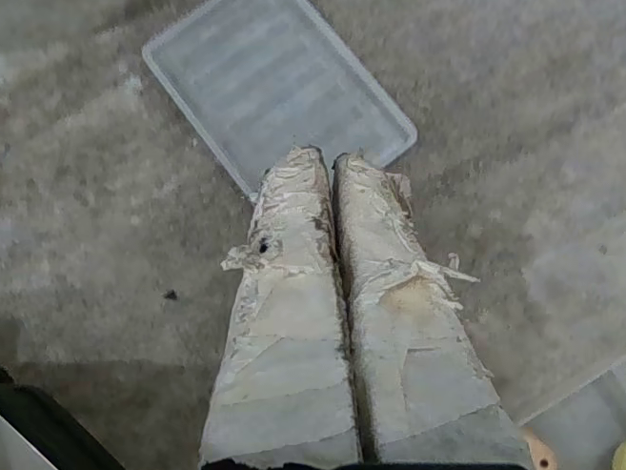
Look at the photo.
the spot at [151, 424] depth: 61 centimetres
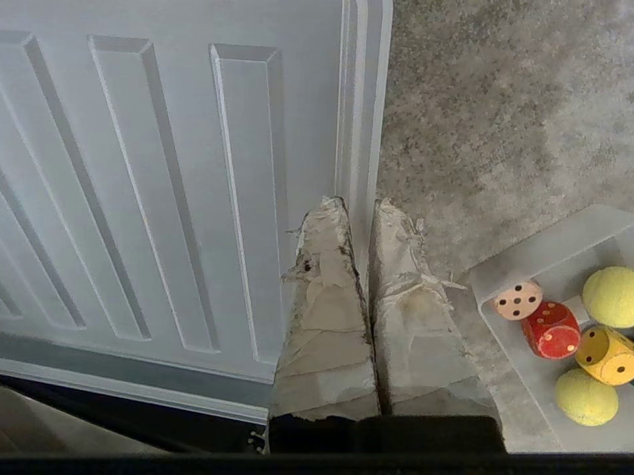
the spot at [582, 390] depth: 49 centimetres
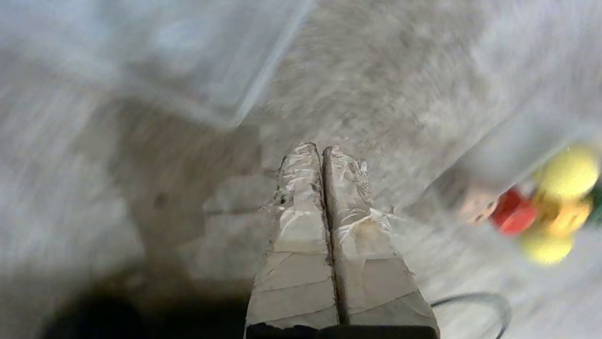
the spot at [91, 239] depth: 40 centimetres
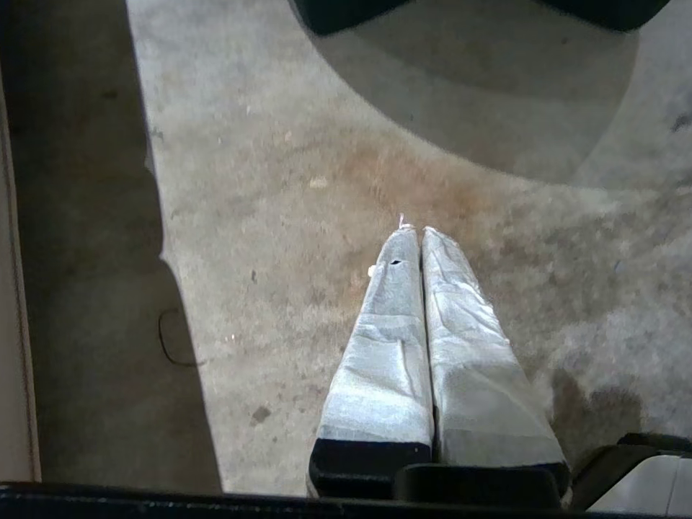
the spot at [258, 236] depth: 70 centimetres
